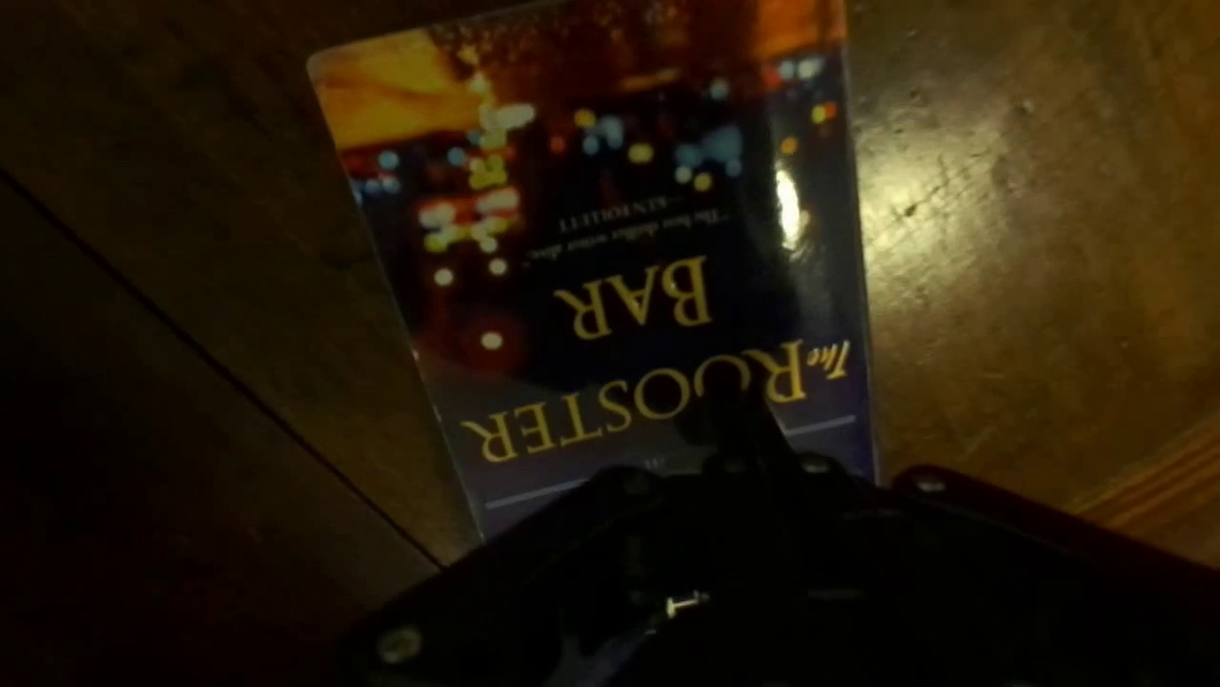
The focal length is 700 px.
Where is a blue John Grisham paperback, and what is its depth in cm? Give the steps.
Position in the image: (595, 144)
Edges: (392, 288), (857, 217)
Apparent span = sqrt((857 - 392)^2 + (288 - 217)^2) = 470 px
True span: about 11.0 cm
Depth = focal length * true span / apparent span = 700 * 11.0 / 470 = 16.4 cm
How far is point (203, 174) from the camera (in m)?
0.166
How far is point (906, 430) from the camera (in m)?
0.211
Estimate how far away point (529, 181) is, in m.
0.156
